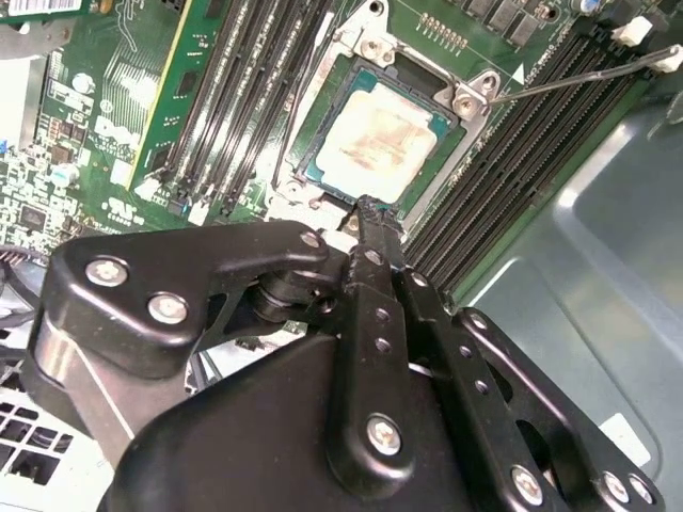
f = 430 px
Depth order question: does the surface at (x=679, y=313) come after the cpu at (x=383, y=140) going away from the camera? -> No.
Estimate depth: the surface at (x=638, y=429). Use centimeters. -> 13 cm.
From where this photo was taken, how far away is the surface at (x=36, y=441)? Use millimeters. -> 219 mm.
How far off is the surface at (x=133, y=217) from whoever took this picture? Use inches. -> 8 in.
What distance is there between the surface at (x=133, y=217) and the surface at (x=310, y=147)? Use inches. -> 4 in.
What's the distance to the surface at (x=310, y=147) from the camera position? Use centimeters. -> 19 cm.
